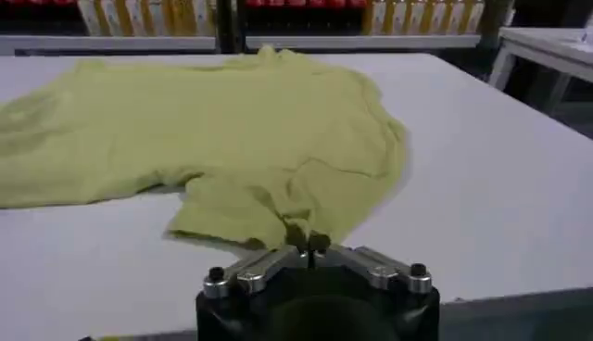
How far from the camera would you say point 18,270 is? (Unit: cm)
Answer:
18.7 cm
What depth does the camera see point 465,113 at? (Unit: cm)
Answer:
38.2 cm
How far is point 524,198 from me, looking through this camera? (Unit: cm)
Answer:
26.0 cm
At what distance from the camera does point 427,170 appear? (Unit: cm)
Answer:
28.5 cm
